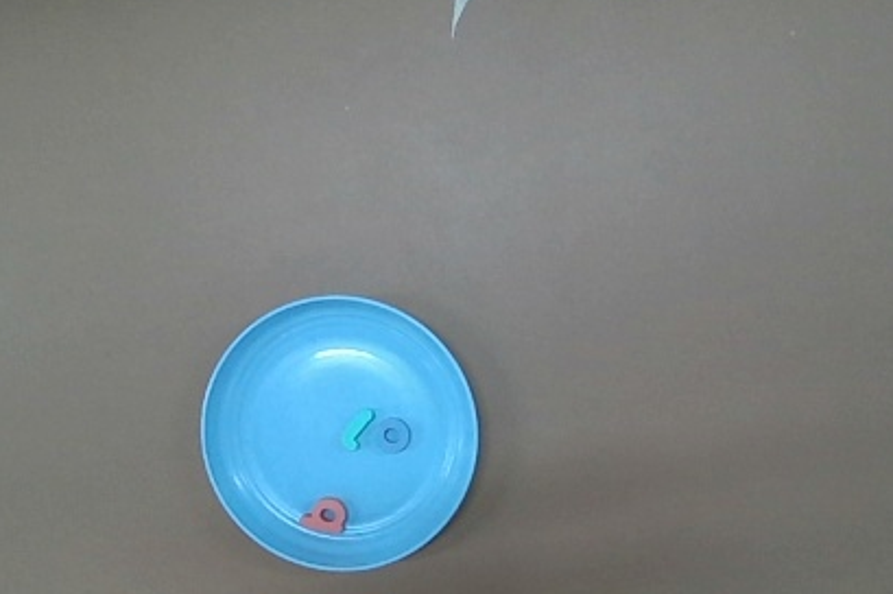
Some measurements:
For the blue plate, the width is 0.196 m.
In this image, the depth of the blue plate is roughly 0.614 m.
